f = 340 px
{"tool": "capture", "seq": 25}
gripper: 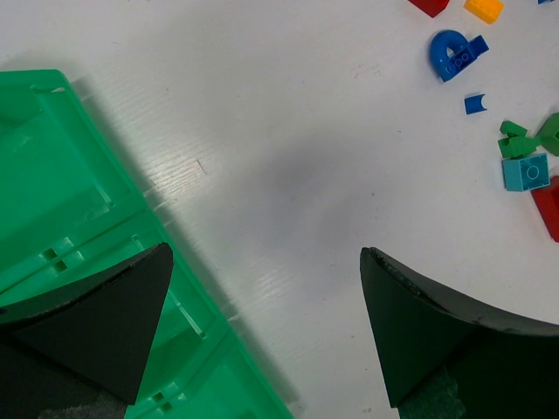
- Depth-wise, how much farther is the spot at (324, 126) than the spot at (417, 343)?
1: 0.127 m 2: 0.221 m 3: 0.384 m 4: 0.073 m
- 2: 0.221 m
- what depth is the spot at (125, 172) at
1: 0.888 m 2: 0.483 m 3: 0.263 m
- 3: 0.263 m
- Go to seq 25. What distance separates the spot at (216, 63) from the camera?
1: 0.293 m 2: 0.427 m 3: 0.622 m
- 1: 0.293 m
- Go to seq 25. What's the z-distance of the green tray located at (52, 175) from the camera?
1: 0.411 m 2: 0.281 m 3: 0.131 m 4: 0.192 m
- 2: 0.281 m
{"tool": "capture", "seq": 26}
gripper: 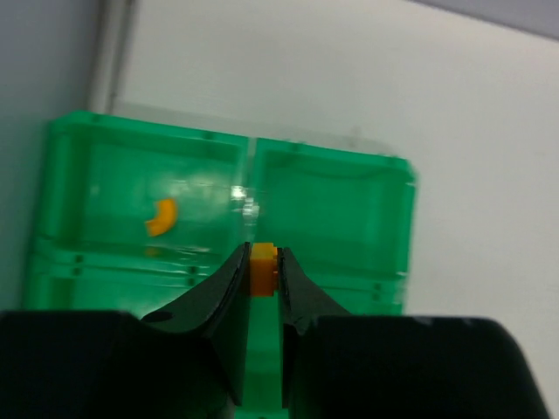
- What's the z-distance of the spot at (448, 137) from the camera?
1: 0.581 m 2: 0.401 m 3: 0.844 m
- 2: 0.401 m
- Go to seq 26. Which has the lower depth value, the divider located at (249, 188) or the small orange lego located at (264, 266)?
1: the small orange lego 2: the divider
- 1: the small orange lego
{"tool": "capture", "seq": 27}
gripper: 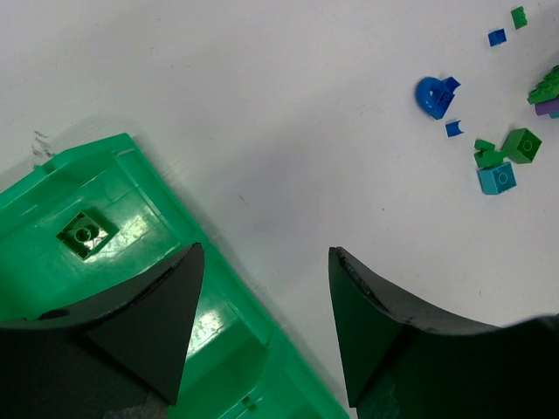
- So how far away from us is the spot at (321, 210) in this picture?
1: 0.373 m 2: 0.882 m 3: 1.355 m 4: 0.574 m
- 1: 0.373 m
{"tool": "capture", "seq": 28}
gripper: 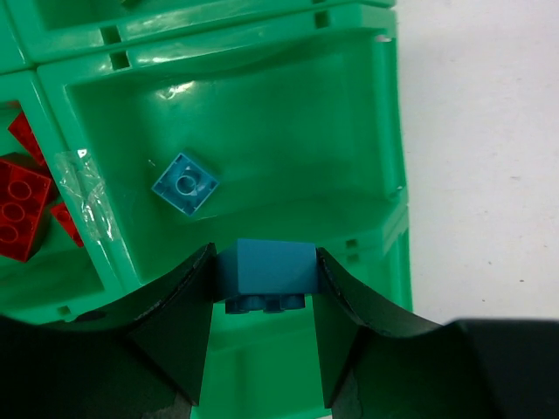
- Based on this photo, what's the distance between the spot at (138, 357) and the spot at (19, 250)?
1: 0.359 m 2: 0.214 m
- 2: 0.214 m
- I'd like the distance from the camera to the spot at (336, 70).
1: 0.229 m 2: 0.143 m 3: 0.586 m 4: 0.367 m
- 1: 0.229 m
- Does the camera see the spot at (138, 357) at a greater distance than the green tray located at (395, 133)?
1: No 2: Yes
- 1: No
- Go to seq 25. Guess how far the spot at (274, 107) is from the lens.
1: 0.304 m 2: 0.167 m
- 1: 0.304 m
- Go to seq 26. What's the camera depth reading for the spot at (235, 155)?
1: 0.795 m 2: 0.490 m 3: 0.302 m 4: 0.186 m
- 3: 0.302 m
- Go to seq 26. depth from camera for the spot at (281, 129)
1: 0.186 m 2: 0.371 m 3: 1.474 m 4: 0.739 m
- 2: 0.371 m
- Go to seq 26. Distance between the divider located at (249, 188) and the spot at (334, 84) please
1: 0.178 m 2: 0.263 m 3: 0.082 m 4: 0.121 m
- 1: 0.178 m
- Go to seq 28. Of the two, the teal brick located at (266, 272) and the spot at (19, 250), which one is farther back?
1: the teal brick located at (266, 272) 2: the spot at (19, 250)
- 2: the spot at (19, 250)
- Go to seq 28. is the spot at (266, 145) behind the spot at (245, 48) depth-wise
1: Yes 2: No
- 1: Yes
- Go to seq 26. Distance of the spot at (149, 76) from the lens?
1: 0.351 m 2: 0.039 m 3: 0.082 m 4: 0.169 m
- 1: 0.351 m
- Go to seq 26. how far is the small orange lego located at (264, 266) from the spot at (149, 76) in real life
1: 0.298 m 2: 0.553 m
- 1: 0.298 m
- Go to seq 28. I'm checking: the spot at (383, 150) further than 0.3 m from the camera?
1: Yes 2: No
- 2: No
